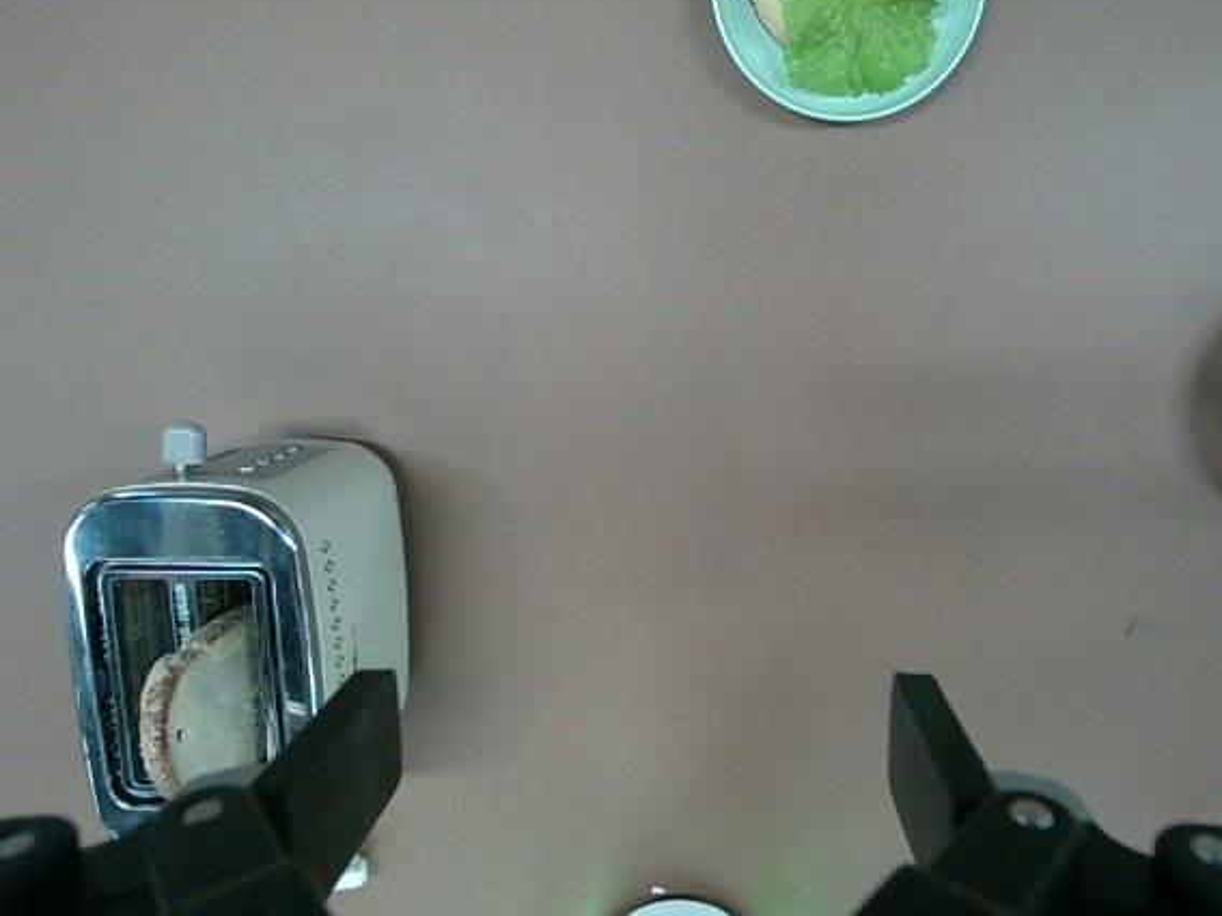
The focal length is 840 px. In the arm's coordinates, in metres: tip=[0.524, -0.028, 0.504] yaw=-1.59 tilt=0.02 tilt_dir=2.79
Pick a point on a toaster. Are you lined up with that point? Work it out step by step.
Toaster: at (281, 529)
Spot straight below the gripper: (689, 415)
Gap right in the picture ≈ -0.244 m
Gap up in the picture ≈ -0.044 m
Picture right, in the arm's axes = (cos(yaw), sin(yaw)) = (cos(-1.59), sin(-1.59)) = (-0.019, -1.000)
Picture up, in the arm's axes = (-sin(yaw), cos(yaw)) = (1.000, -0.019)
Move = gap right × picture right + gap up × picture up = -0.244 × (-0.019, -1.000) + (-0.044) × (1.000, -0.019) = (-0.039, 0.245) m
Target = tip + move = (0.524, -0.028) + (-0.039, 0.245) = (0.485, 0.217) m
Length of the move = √((-0.039)² + 0.245²) = 0.248 m
Lined up (within 0.02 m)? 0.248 ≥ 0.02, so no
